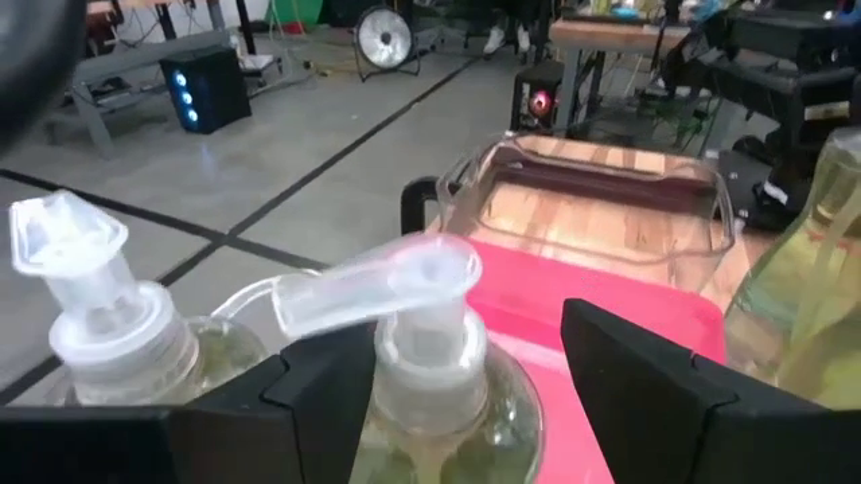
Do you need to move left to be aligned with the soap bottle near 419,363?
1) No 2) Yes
2) Yes
